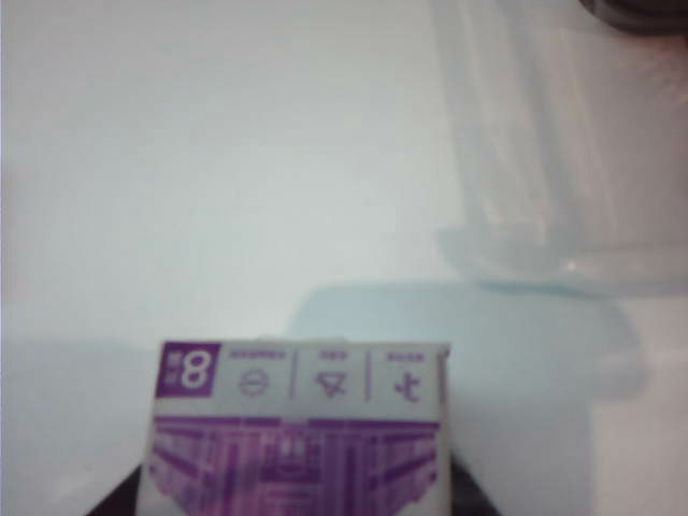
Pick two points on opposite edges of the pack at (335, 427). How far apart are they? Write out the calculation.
Physical size ≈ 5.0 cm
Edges: (149, 427), (447, 427)
Size in pixels = 447 - 149 = 298 px
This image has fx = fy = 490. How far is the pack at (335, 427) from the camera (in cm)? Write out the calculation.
Depth = focal length × physical size / size in pixels = 490 × 5.0 / 298 = 8.2 cm
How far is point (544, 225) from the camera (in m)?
0.129
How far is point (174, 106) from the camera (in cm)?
14.4
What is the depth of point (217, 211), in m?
0.132
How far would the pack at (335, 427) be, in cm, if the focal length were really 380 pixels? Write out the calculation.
Depth = focal length × physical size / size in pixels = 380 × 5.0 / 298 = 6.4 cm
